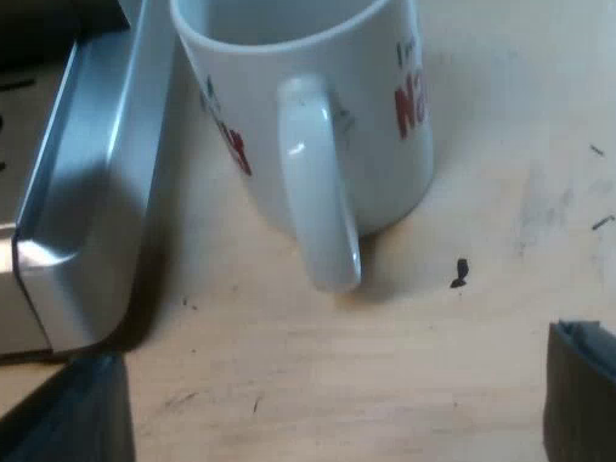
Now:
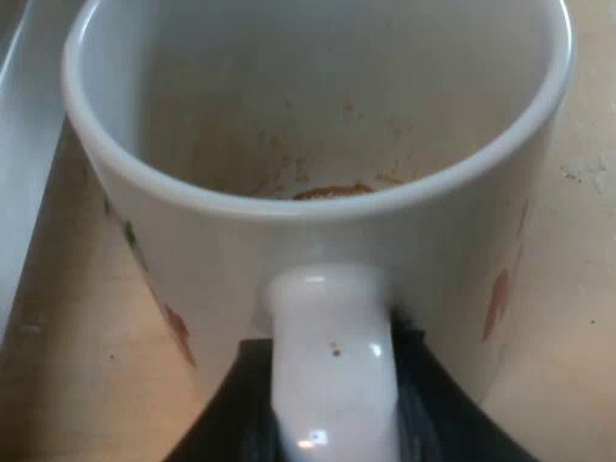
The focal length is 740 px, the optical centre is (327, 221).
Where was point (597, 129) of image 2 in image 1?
[519, 32]
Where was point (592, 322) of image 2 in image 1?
[502, 141]
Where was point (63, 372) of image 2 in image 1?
[186, 192]
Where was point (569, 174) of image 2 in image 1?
[498, 61]
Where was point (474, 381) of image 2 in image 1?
[419, 162]
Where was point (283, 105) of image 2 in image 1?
[305, 17]
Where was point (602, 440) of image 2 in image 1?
[500, 198]
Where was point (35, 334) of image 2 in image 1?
[167, 175]
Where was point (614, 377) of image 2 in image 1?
[511, 167]
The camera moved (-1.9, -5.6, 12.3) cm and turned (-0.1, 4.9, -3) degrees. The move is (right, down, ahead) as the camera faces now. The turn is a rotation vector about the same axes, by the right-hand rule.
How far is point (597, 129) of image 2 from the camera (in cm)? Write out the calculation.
Match in image 1: (519, 32)
Lens distortion: small
Corrected for the turn = (519, 32) rotated by (0.1, -4.9, 3) degrees = (462, 43)
Disparity in x = 462 − 597 = -135 px
Pixels from centre = 462 − 327 = 135 px
Depth = (focal length × move right − pixels from centre × move ahead) ÷ disparity = (740 × (-1.9) − 135 × 12.3) ÷ (-135) = (-1406 − 1660.5) ÷ (-135) = -3066.5 ÷ (-135) = 22.7 cm
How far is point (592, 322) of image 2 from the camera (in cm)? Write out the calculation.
Match in image 1: (502, 141)
Lens distortion: small
Corrected for the turn = (502, 141) rotated by (0.1, -4.9, 3) degrees = (440, 149)
Disparity in y = 149 − 322 = -173 px
Pixels from centre = 149 − 221 = -72 px
Depth = (focal length × move down − pixels from centre × move ahead) ÷ disparity = (740 × (-5.6) − (-72) × 12.3) ÷ (-173) = (-4144 − (-885.6)) ÷ (-173) = -3258.4 ÷ (-173) = 18.8 cm
